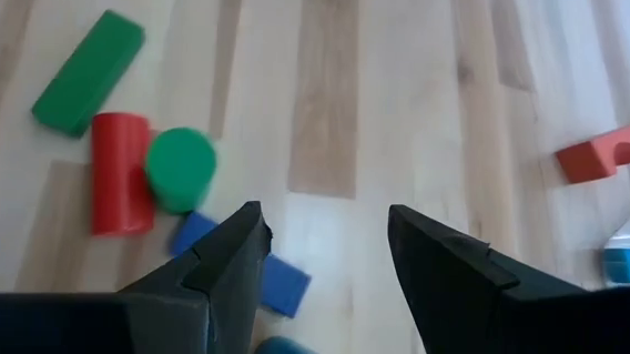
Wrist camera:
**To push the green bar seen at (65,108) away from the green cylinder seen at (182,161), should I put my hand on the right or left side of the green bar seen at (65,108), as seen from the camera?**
right

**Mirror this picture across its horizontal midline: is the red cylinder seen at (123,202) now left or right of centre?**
left

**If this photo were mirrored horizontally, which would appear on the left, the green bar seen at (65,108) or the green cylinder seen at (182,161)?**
the green cylinder

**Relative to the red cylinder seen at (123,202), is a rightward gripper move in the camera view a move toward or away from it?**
away from

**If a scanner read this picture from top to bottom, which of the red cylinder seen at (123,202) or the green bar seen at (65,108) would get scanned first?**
the green bar

